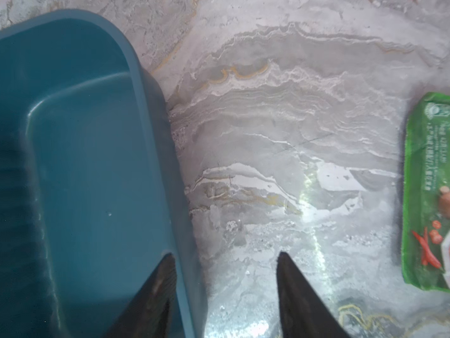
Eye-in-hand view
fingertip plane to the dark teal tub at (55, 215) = 3 inches
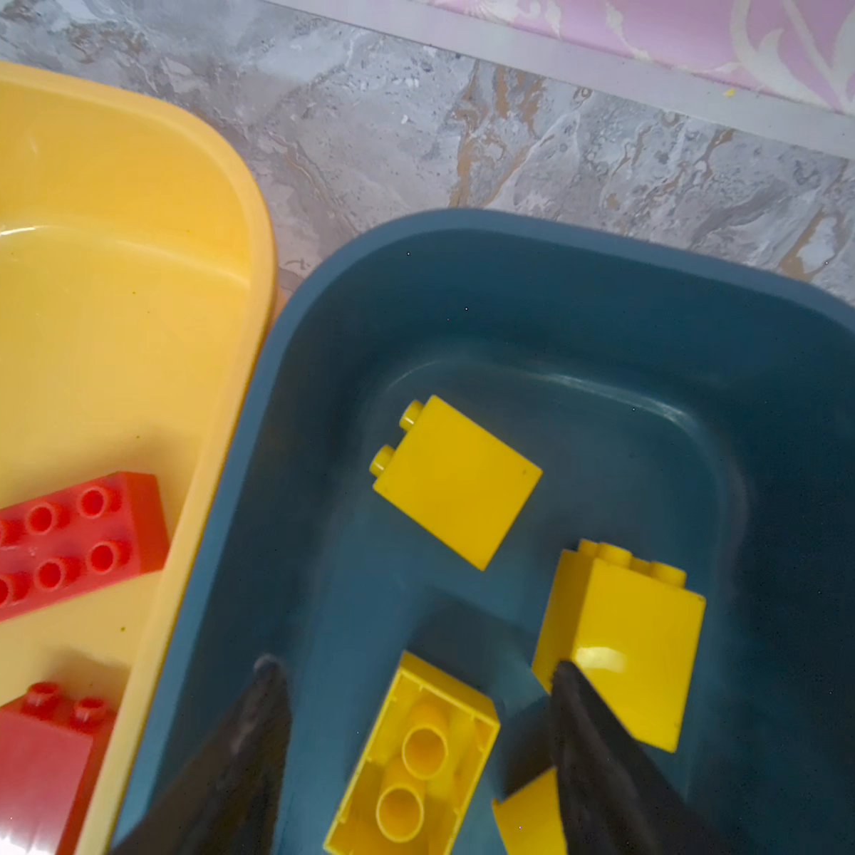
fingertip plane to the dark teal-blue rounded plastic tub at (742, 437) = 3 inches
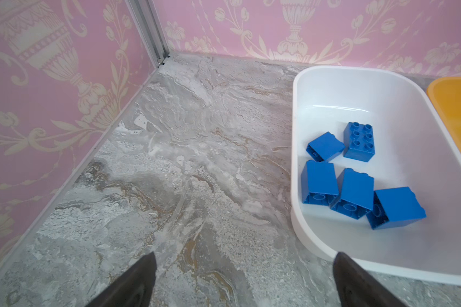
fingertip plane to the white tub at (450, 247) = 2 inches
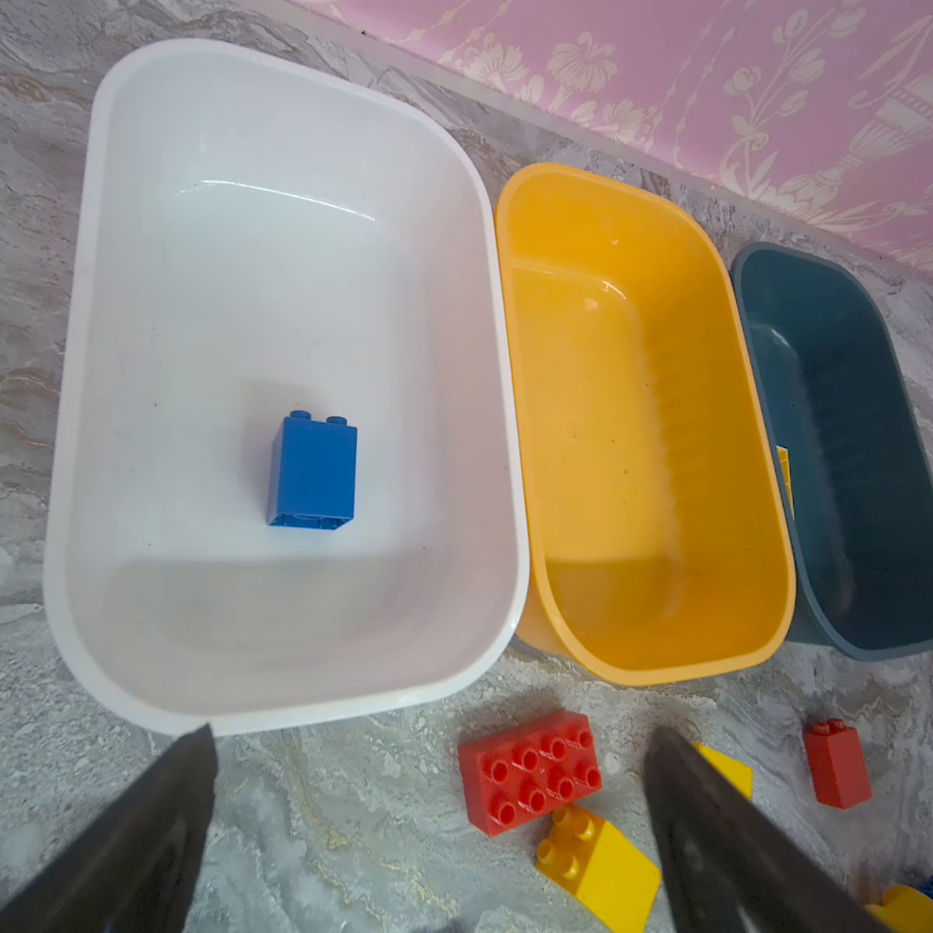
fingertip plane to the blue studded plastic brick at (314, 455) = 5 inches
